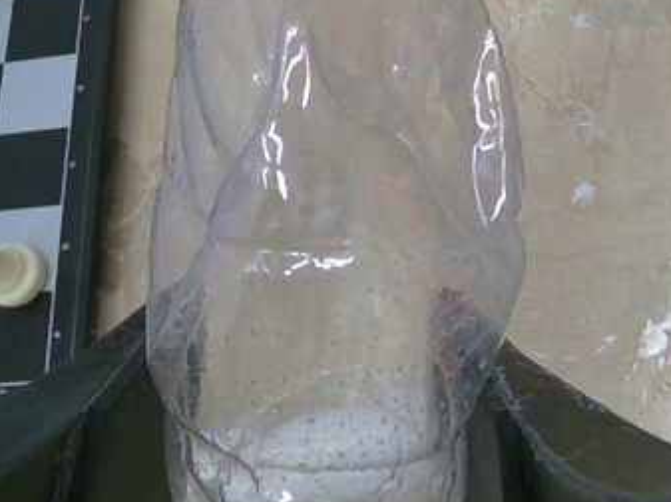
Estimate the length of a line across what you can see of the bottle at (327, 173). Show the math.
Real size: about 4.7 cm
Edge pixels: (164, 173), (522, 173)
Size in pixels = 522 - 164 = 358 px
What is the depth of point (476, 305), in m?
0.094
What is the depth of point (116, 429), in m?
0.093
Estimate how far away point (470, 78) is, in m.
0.098
